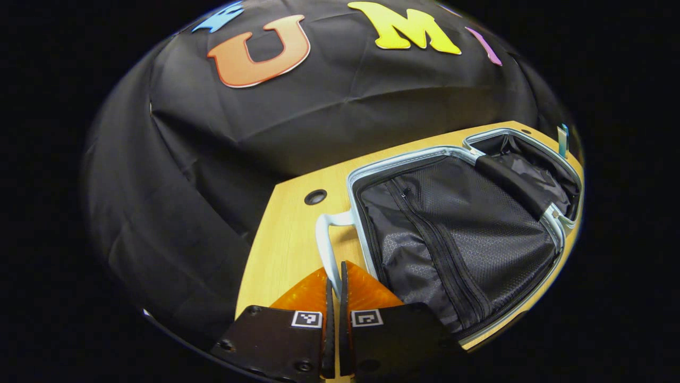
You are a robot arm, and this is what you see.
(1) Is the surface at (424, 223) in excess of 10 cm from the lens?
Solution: Yes
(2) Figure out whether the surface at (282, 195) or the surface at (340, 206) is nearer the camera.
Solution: surface at (340, 206)
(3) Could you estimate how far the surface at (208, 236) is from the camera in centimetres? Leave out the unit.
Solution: 37.4
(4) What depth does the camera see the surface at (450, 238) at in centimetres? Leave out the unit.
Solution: 13.7
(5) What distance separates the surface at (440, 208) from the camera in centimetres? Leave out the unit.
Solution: 17.7
